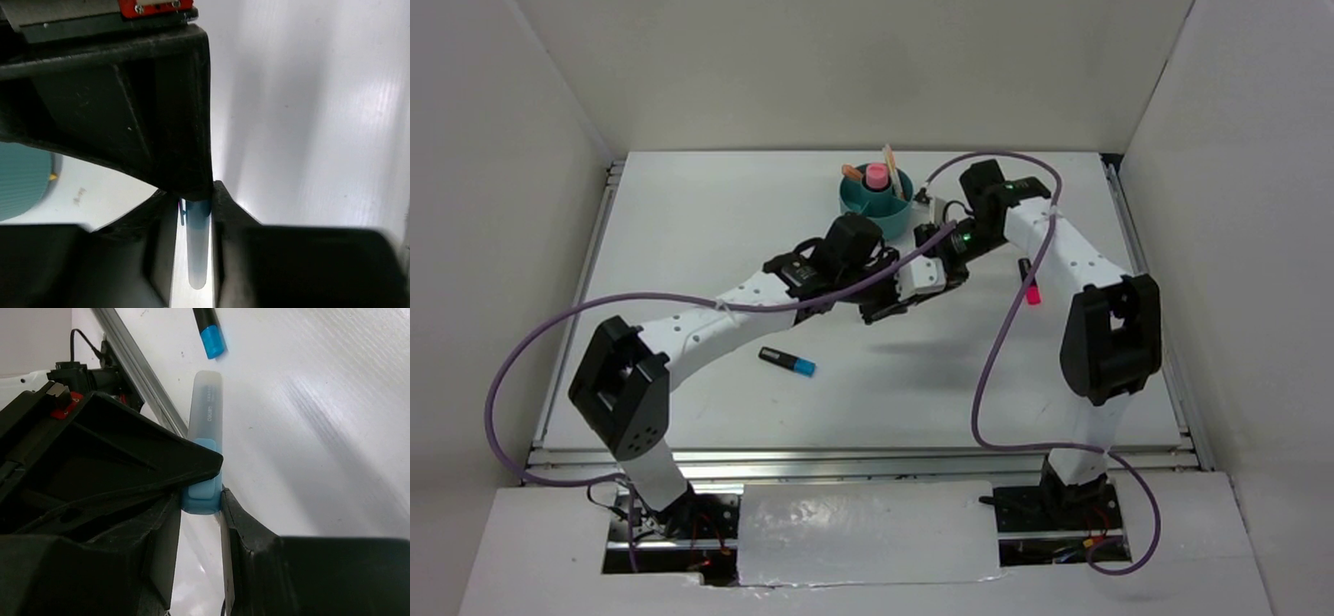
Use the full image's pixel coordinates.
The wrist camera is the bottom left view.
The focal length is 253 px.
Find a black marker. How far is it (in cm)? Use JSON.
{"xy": [208, 330], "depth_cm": 30.9}
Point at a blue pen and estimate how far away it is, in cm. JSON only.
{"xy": [205, 423], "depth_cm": 15.9}
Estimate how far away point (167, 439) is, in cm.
13.8
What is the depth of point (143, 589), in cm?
6.7
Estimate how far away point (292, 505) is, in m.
0.306
